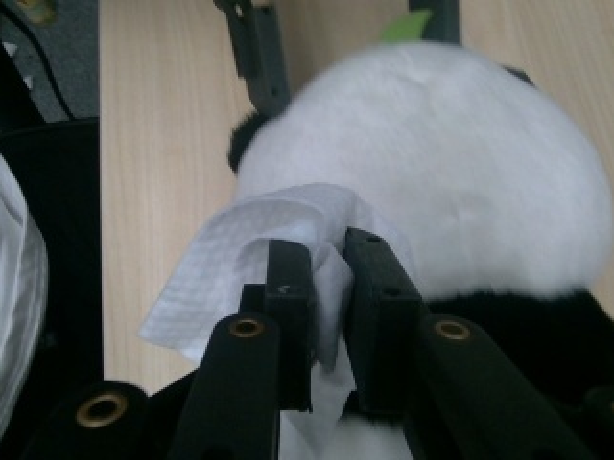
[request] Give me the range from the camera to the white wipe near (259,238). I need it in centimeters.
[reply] 10.6
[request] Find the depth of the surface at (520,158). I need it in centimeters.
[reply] 13.2
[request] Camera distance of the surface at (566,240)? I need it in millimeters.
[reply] 128
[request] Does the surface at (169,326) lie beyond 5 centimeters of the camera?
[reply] Yes.
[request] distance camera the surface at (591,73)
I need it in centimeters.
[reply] 26.6
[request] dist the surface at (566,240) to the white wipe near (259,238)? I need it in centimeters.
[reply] 9.2
